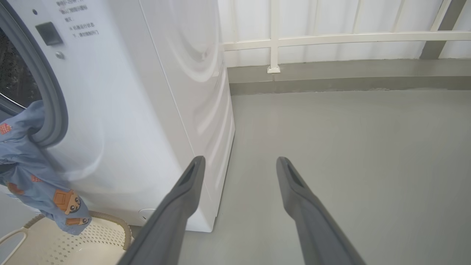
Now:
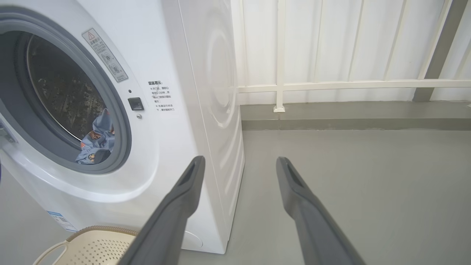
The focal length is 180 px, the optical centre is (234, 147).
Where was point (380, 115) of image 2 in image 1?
[386, 73]
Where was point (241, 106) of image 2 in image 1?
[229, 68]
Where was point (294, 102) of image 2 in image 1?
[290, 62]
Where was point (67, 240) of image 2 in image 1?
[25, 226]
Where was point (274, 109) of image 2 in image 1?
[268, 70]
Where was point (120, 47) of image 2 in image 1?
out of view
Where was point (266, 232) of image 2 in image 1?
[259, 206]
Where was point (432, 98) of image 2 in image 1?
[441, 56]
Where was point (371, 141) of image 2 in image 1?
[375, 102]
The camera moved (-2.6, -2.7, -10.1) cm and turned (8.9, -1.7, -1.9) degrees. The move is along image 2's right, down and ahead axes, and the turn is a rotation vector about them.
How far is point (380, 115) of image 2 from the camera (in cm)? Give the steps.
Same point in image 1: (386, 73)
Lens distortion: too large to triangulate
Depth by eye ≈ 105.0 cm
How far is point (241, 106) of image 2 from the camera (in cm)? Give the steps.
Same point in image 1: (229, 68)
Lens distortion: small
With the camera's turn undone = (229, 68) rotated by (-8.9, 1.7, 1.9) degrees = (237, 99)
Shift in y = 99 − 106 = -7 px, too small to triangulate
Depth by eye ≈ 134.1 cm
